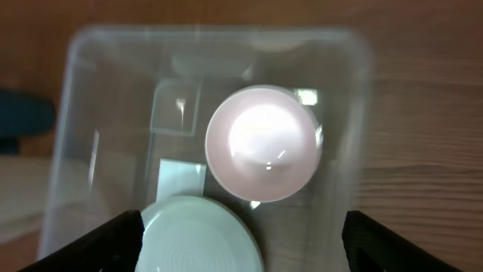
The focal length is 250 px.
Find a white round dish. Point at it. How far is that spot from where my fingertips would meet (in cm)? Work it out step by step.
Where the fingertips would meet: at (238, 225), depth ≈ 9.5 cm
White round dish: at (262, 150), depth ≈ 25.5 cm
Ahead = object depth − fingertip depth = 25.5 − 9.5 = 16.0 cm
Right of the fingertips ≈ 2.4 cm
Down from the fingertips ≈ -1.9 cm
Total distance = √(ahead² + right² + down²) = √(16.0² + 2.4² + (-1.9)²) = 16.3 cm
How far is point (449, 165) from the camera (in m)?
0.27
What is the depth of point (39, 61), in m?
0.43
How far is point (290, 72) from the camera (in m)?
0.32
